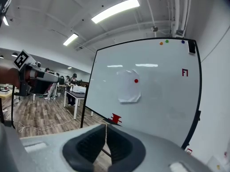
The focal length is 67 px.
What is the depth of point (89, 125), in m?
1.875
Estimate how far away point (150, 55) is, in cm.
49.5
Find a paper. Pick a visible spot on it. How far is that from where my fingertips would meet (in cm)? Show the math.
Where the fingertips would meet: at (102, 123), depth: about 10.7 cm
Paper: at (129, 91), depth: about 58.7 cm
Ahead = object depth - fingertip depth = 58.7 - 10.7 = 48.0 cm
Right of the fingertips: about 21.3 cm
Down from the fingertips: about -5.4 cm
Total distance = sqrt(ahead^2 + right^2 + down^2) = sqrt(48.0^2 + 21.3^2 + (-5.4)^2) = 52.8 cm
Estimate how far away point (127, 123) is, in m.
0.564
